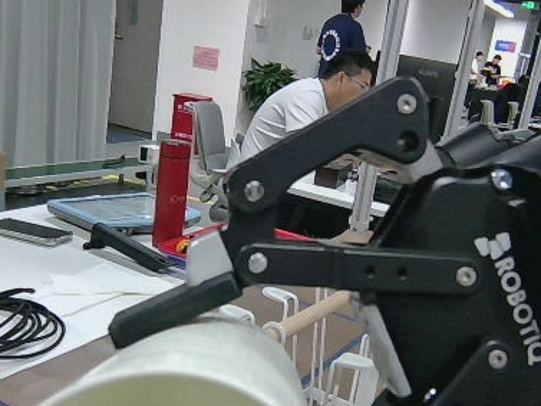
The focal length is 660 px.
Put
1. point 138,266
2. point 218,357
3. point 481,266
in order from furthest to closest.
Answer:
point 138,266 > point 481,266 > point 218,357

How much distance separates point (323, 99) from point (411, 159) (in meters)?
2.500

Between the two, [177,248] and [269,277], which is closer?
[269,277]

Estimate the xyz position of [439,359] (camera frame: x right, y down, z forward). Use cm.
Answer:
(4.8, 4.4, 18.5)

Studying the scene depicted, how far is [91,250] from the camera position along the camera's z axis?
130.9 cm

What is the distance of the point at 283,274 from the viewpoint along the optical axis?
17.5 centimetres

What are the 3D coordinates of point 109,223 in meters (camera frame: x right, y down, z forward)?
(-0.336, 0.043, 1.396)

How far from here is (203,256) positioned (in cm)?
17.8

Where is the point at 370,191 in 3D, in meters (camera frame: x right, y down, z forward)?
(0.203, -0.023, 1.341)

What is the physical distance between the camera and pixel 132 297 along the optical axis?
1117mm

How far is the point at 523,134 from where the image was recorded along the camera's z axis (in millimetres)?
208

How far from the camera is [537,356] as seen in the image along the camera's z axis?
0.188 metres

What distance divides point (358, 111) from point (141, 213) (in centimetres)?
135.6

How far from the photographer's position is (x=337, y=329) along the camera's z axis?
0.903m

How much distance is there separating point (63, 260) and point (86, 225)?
18.1cm

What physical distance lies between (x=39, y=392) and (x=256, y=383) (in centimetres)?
57.7

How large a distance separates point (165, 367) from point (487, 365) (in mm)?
91

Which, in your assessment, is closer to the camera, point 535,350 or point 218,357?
point 218,357

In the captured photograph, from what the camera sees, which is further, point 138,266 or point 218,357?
point 138,266

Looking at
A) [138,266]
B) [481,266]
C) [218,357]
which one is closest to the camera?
[218,357]

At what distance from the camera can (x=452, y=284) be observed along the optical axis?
0.179 metres

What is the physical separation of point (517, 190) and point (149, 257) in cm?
110.8

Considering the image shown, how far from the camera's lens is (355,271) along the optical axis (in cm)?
17.6
